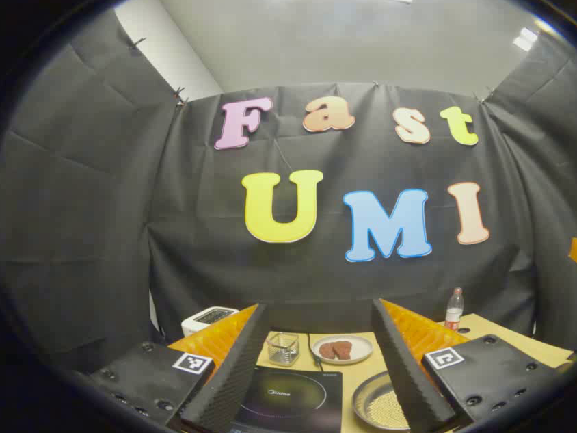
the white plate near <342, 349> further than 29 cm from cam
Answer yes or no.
Yes.
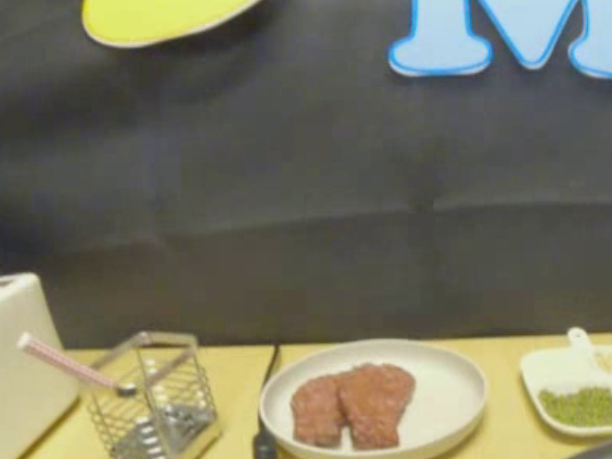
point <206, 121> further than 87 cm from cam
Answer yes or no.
No.
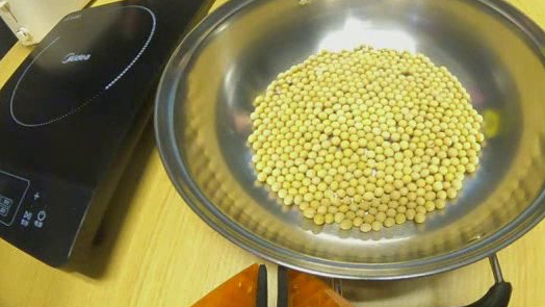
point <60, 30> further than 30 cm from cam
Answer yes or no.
Yes.
